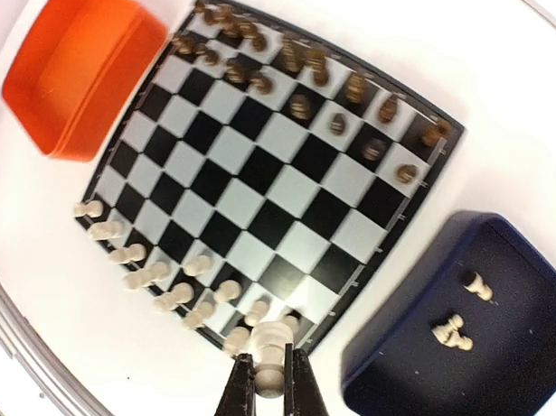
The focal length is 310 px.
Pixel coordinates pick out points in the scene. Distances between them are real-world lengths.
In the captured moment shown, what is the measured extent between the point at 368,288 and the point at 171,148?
21.3 centimetres

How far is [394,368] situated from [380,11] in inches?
13.13

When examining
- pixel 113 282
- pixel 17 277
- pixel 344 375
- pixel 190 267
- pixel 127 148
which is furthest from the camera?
pixel 17 277

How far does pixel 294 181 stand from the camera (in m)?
0.247

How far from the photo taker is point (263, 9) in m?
0.262

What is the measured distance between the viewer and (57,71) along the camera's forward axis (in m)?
0.316

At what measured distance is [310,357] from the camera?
0.866ft

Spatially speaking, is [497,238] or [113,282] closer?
[497,238]

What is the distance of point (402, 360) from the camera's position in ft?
0.808

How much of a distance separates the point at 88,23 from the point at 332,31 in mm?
315

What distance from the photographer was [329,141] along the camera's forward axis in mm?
240

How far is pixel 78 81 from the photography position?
0.308 meters

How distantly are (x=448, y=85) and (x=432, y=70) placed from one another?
1.9 centimetres

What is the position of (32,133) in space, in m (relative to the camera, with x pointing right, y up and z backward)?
(-0.273, 0.084, -0.264)

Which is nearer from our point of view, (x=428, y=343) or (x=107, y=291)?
(x=428, y=343)

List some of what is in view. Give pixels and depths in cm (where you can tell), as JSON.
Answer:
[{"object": "board", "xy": [259, 167], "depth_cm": 25.2}, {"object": "dark blue tray", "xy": [522, 370]}]

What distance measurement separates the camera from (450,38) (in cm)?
22.9

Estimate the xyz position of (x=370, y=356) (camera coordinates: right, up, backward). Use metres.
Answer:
(0.066, -0.105, -0.197)
